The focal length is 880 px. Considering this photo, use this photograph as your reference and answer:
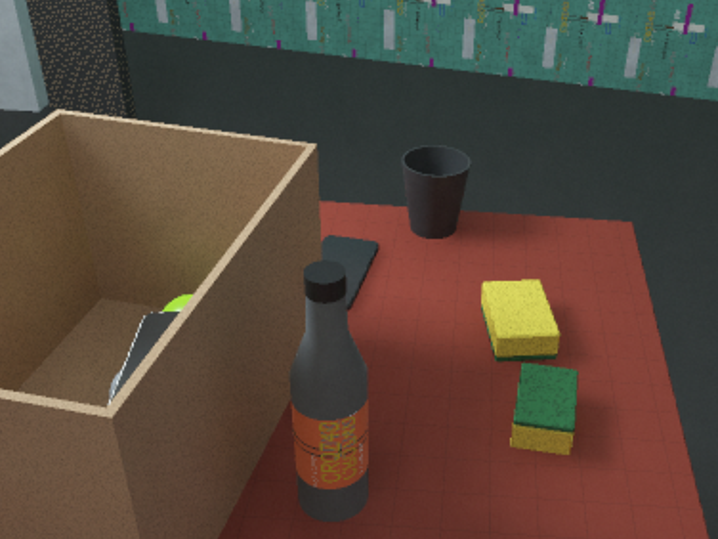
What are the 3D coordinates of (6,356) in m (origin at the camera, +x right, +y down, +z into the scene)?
(-0.324, 0.082, 0.857)

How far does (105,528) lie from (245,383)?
7.07 inches

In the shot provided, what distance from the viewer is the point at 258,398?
30.48 inches

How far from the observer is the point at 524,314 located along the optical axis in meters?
0.918

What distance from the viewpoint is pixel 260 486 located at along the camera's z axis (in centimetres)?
77.2

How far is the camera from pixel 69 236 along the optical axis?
3.049 feet

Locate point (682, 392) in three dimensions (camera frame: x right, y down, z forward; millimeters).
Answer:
(744, 283, 1950)

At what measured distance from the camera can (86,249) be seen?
0.963 metres

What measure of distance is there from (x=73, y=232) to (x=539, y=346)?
1.607 ft

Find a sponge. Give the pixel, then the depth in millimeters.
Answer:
[520,322], 907 millimeters

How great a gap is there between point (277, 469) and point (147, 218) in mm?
301

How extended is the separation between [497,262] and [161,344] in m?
0.567

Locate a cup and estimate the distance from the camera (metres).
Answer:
(434,194), 1.065 metres

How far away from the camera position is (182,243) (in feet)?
3.056

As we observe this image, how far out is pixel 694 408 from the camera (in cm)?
190.6

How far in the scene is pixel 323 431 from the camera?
2.226 ft
